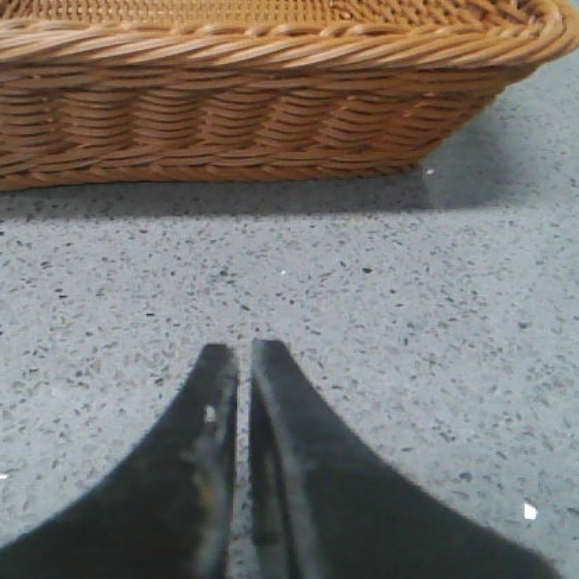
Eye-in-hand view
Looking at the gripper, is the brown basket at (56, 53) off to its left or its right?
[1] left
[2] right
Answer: [1] left
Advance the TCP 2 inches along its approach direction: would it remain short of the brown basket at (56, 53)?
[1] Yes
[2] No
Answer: [1] Yes
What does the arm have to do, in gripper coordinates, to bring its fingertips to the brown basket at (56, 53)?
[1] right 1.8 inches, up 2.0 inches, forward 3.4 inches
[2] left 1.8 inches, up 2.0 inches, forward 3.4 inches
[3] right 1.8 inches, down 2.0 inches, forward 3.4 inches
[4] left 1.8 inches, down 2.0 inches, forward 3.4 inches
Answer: [2] left 1.8 inches, up 2.0 inches, forward 3.4 inches
